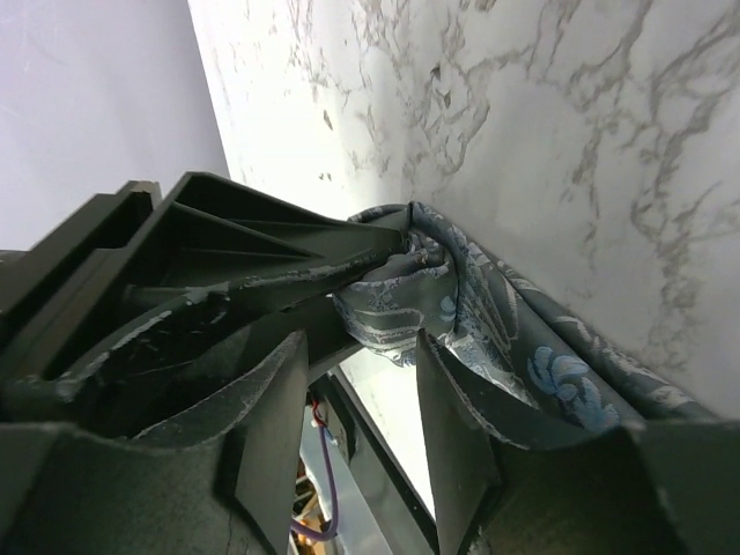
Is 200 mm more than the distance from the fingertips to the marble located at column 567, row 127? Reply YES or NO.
YES
